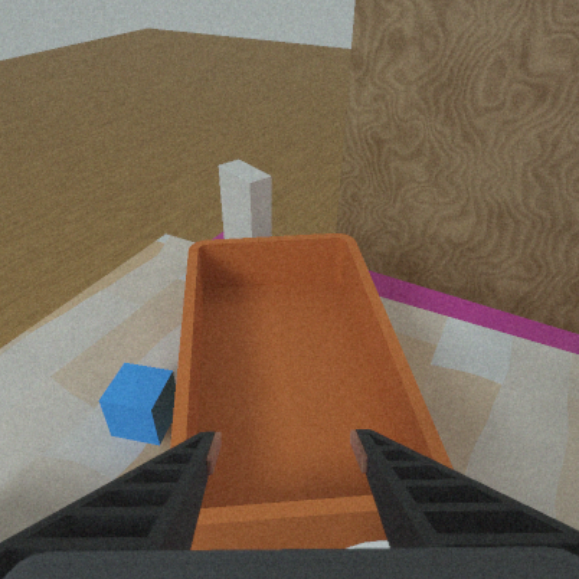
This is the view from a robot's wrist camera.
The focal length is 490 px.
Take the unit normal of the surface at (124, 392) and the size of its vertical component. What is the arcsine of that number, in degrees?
90°
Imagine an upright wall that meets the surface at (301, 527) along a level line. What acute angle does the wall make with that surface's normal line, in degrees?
90°
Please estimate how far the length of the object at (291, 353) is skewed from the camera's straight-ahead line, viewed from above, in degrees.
7°
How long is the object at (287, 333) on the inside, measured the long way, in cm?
24.5 cm
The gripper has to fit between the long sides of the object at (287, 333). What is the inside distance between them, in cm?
12.7 cm
